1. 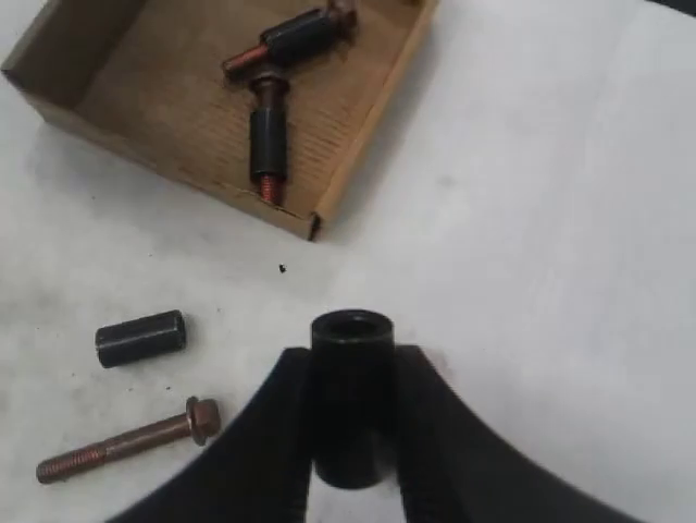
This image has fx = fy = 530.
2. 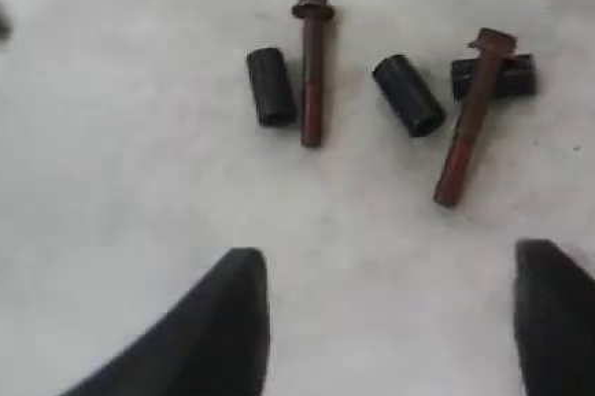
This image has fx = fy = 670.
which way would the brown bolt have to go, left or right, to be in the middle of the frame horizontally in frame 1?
right

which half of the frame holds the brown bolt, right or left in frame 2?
right

